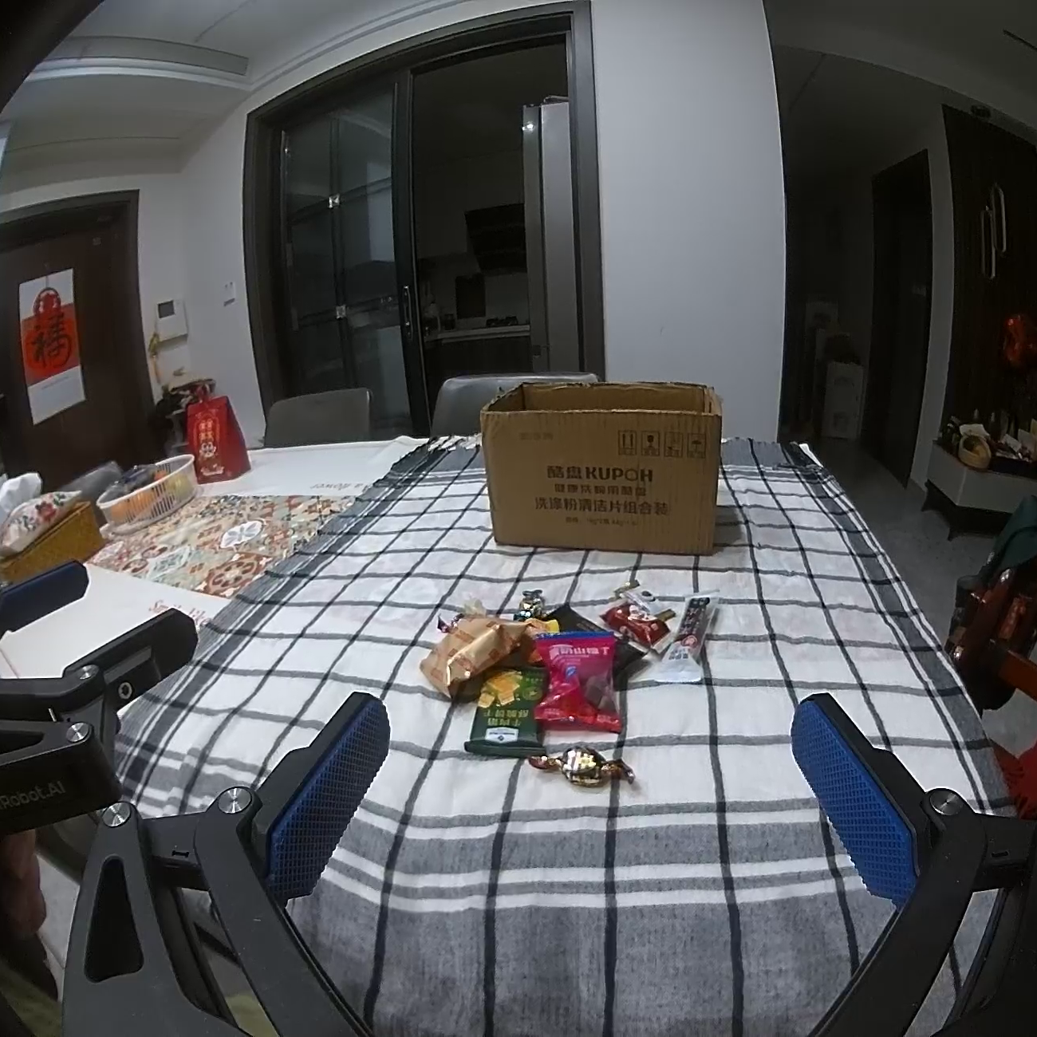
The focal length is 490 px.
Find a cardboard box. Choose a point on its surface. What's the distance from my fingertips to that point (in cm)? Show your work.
Where the fingertips would meet: at (595, 685), depth ≈ 12.9 cm
Cardboard box: at (613, 466), depth ≈ 46.6 cm
Ahead = object depth − fingertip depth = 46.6 − 12.9 = 33.7 cm
Right of the fingertips ≈ 1.9 cm
Down from the fingertips ≈ -11.6 cm
Distance = √(ahead² + right² + down²) = √(33.7² + 1.9² + (-11.6)²) = 35.7 cm
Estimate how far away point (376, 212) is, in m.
1.469
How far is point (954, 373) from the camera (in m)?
1.920
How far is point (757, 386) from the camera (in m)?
1.521
